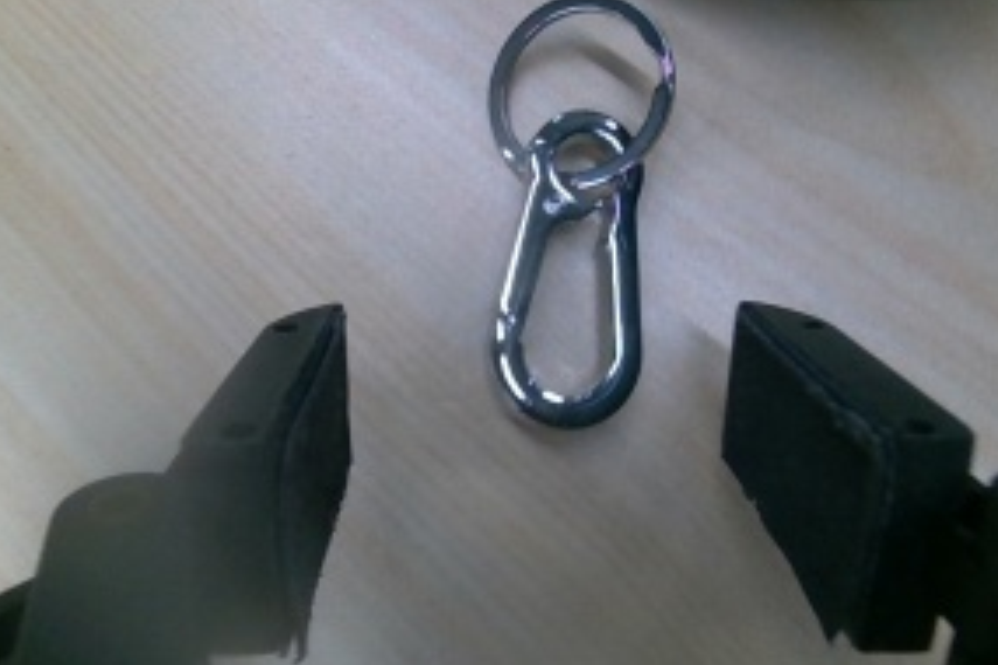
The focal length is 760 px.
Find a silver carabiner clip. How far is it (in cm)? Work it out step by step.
Position in the image: (558, 204)
Edge pixels: (565, 425), (571, 114)
Apparent span = sqrt((571 - 565)^2 + (425 - 114)^2) = 311 px
Real span: about 5.0 cm
Distance = focal length * real span / apparent span = 760 * 5.0 / 311 = 12.2 cm
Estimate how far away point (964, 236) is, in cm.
11.6
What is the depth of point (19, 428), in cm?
13.0
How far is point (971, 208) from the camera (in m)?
0.12
